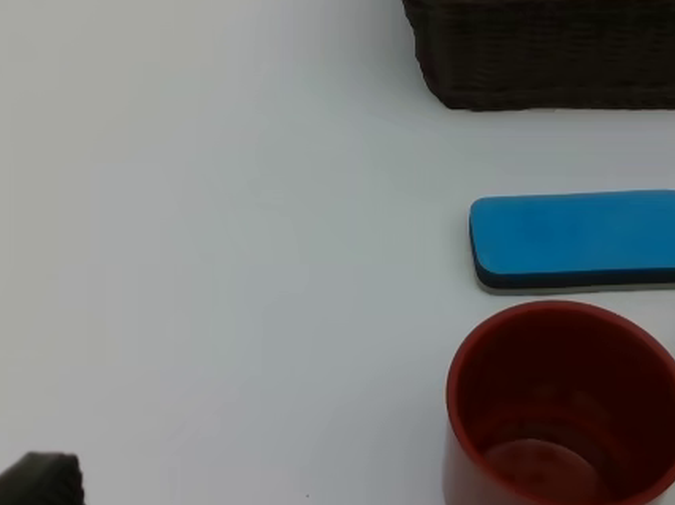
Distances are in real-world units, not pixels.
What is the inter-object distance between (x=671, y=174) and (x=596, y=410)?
190 millimetres

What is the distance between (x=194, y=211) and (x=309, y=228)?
0.06 meters

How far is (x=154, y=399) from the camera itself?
0.44 m

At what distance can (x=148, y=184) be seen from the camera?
527mm

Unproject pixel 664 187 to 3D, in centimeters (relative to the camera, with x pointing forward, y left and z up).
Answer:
(52.4, -17.9, 3.6)

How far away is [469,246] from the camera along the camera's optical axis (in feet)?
1.63

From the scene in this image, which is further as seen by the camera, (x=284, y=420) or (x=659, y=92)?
(x=659, y=92)

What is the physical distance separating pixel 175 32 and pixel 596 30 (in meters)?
0.26

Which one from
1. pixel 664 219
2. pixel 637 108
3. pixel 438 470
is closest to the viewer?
pixel 438 470

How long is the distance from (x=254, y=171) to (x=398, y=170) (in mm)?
80

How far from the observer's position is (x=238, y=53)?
60.1cm

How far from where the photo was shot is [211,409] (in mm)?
436

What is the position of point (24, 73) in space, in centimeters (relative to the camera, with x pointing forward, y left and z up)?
(58.8, 18.9, 10.8)

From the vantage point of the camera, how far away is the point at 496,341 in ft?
1.21

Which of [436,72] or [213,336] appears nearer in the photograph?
[213,336]

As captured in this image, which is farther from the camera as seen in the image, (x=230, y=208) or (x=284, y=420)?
(x=230, y=208)

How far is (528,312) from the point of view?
368 mm

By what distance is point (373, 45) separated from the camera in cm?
60.6

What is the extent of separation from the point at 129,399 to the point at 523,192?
0.771ft

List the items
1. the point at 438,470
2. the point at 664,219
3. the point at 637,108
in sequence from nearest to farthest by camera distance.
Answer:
the point at 438,470, the point at 664,219, the point at 637,108

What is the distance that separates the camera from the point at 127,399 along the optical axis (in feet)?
1.44

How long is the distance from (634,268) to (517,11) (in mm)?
143

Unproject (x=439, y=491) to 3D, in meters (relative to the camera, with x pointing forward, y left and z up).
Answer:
(0.411, -0.043, -0.101)
